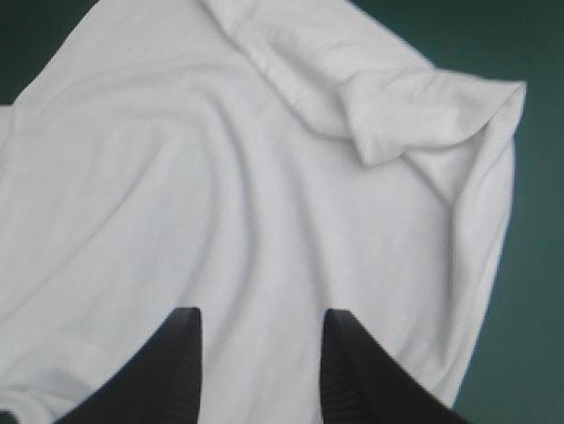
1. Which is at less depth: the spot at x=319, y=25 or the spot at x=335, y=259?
spot at x=335, y=259
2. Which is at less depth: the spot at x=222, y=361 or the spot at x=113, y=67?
spot at x=222, y=361
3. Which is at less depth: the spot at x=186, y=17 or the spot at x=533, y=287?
spot at x=533, y=287
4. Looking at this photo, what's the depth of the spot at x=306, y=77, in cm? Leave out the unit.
43.4
